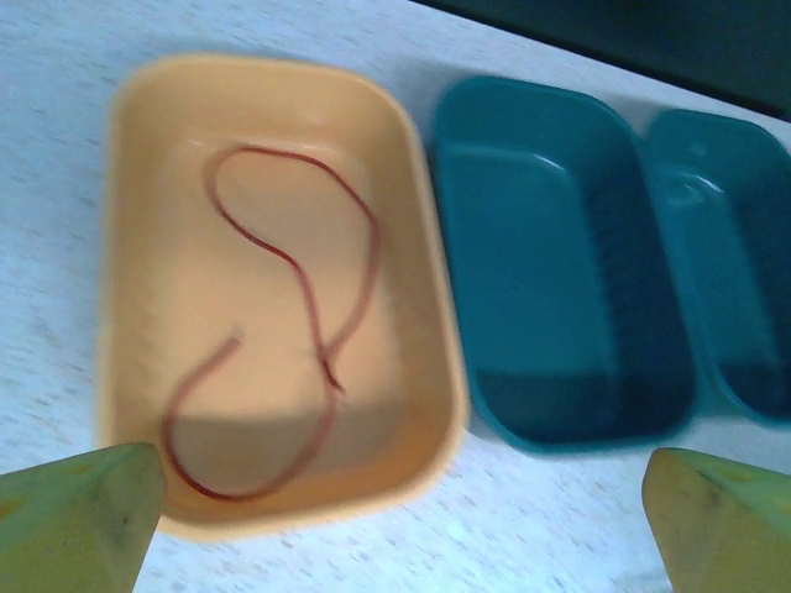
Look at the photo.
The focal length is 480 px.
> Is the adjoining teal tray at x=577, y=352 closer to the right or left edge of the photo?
right
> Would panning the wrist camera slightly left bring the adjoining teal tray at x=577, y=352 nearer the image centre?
no
